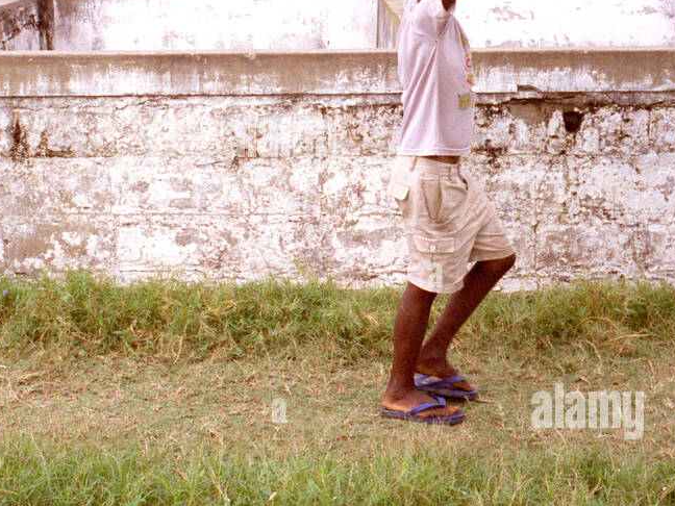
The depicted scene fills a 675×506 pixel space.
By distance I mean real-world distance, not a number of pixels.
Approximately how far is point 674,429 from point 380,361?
1156 mm

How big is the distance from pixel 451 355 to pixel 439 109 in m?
1.29

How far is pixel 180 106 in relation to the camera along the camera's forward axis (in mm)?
4936

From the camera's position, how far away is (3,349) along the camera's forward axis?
4.52 metres

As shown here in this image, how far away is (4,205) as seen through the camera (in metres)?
5.01

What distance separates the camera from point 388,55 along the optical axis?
484 centimetres

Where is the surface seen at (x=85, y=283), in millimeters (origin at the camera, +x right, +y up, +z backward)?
(-1108, -136, -4832)

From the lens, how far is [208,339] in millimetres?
4588

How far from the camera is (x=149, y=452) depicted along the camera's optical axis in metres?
3.65

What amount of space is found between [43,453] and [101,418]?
0.41 meters

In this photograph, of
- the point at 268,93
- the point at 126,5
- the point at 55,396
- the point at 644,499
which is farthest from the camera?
the point at 126,5

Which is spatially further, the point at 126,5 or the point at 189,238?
the point at 126,5

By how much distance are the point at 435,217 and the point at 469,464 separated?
0.80 m

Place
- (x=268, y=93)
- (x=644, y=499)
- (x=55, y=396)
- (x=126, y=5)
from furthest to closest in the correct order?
(x=126, y=5) → (x=268, y=93) → (x=55, y=396) → (x=644, y=499)

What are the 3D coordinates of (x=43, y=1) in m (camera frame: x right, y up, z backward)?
(-2.34, 1.99, -8.57)

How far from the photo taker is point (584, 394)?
4.20 metres

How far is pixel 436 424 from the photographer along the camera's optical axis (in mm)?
3905

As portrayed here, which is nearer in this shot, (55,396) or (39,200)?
(55,396)

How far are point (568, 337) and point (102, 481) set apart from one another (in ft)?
7.11

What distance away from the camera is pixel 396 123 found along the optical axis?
16.3 feet

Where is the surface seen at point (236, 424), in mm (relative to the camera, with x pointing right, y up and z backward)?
(-358, -606, -3942)

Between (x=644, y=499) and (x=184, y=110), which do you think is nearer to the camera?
(x=644, y=499)

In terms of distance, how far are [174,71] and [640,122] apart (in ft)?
6.89
